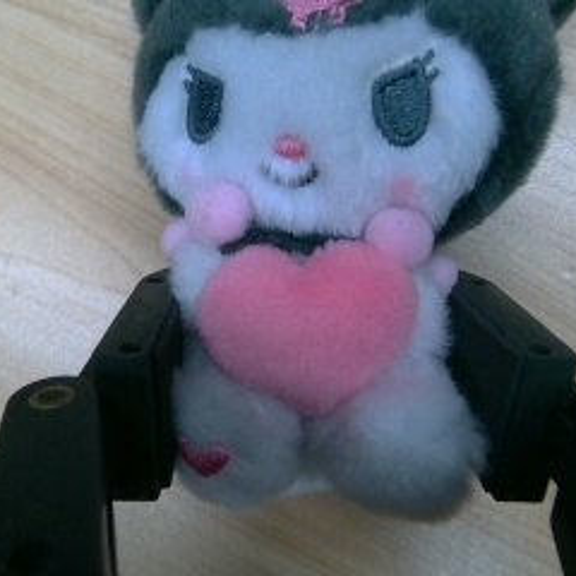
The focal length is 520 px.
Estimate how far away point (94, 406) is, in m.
0.068
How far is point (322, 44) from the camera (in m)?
0.072
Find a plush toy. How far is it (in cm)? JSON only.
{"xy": [344, 116], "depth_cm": 7.3}
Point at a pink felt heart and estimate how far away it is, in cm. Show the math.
Position in the image: (306, 322)
Opposite edges: (219, 271), (395, 359)
Span in the image = sqrt((395 - 219)^2 + (359 - 271)^2) = 197 px
True span: about 2.9 cm
Distance from the camera = focal length * true span / span in the image = 520 * 2.9 / 197 = 7.7 cm
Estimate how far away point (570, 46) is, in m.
0.118
